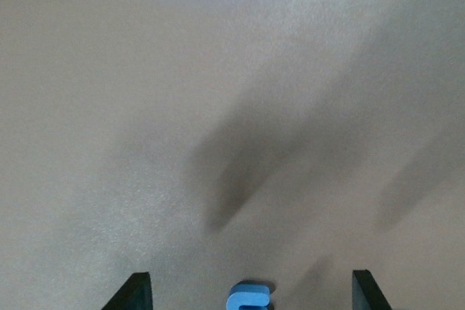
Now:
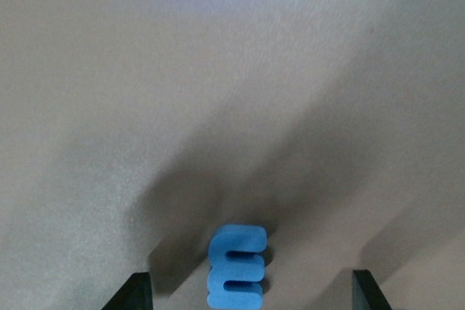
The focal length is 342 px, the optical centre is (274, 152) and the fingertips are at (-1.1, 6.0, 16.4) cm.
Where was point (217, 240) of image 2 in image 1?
[233, 297]
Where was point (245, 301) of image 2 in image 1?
out of view
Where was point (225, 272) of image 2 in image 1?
out of view
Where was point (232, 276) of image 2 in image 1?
out of view
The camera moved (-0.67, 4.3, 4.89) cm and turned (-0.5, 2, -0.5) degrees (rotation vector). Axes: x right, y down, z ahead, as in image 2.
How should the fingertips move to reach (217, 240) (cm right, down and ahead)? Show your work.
Same point in image 1: (233, 297)
Lens distortion: small
Without the rotation = (233, 297) rotated by (0.5, -2, 0.5) degrees = (220, 294)
Parallax in y = 294 - 240 = 54 px
Pixels from centre = 294 - 152 = 142 px
Depth = (focal length × move down - pixels from centre × move ahead) / parallax = (342 × 4.3 - 142 × 4.89) / 54 = (1470.6 - 694.38) / 54 = 776.22 / 54 = 14.4 cm
Right of the camera = (x - centre x) × depth / focal length = (217 - 274) × 14.4 / 342 = -2.4 cm
Down from the camera = (y - centre y) × depth / focal length = (240 - 152) × 14.4 / 342 = 3.7 cm
From the fingertips = (right, down, depth) - fingertips = (-2.4, 3.7, 14.4) - (-1.1, 6.0, 16.4) = (-1.3, -2.3, -2.0) cm
Would closing now pinch that exact spot? no
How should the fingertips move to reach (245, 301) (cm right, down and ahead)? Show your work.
Same point in image 1: out of view, so can't triangulate
Estimated depth ≈ 14.7 cm
Right of the camera = (x - centre x) × depth / focal length = (245 - 274) × 14.7 / 342 = -1.2 cm
Down from the camera = (y - centre y) × depth / focal length = (301 - 152) × 14.7 / 342 = 6.4 cm
From the fingertips = (right, down, depth) - fingertips = (-1.2, 6.4, 14.7) - (-1.1, 6.0, 16.4) = (-0.1, 0.4, -1.7) cm
Would closing now pinch that exact spot? yes
